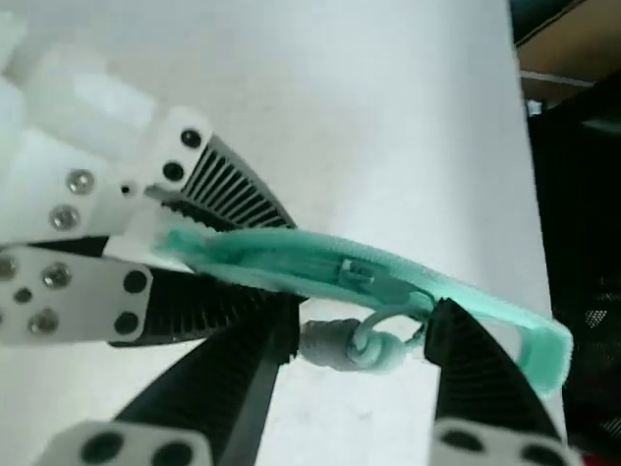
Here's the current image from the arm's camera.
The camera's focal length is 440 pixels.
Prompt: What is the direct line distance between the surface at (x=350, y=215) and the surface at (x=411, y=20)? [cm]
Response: 19.8 centimeters

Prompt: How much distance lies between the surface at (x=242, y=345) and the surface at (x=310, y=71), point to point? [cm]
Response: 29.5 centimeters

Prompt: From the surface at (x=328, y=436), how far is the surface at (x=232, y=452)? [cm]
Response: 28.6 centimeters

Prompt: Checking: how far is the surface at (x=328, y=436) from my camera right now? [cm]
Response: 34.3 centimeters

